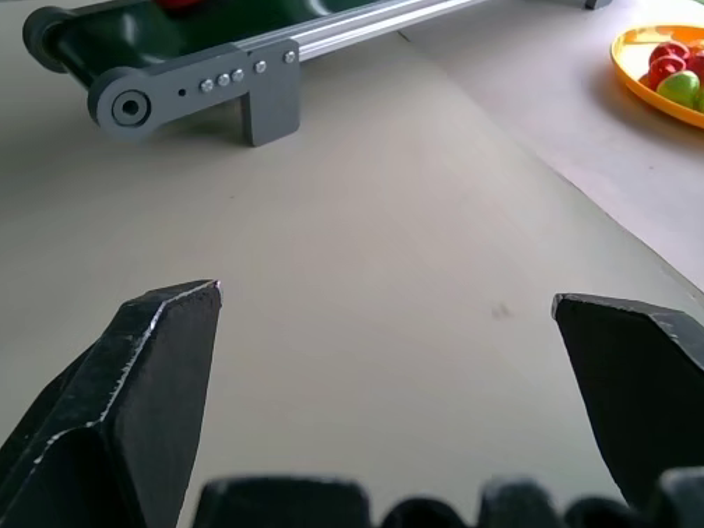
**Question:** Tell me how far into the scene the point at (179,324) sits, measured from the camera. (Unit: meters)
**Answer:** 0.080m

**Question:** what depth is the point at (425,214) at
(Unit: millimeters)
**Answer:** 336mm

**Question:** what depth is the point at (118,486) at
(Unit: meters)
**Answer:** 0.060m

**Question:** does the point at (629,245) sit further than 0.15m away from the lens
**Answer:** yep

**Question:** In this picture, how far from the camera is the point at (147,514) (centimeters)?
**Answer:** 6.4cm

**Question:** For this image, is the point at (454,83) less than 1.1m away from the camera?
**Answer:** yep

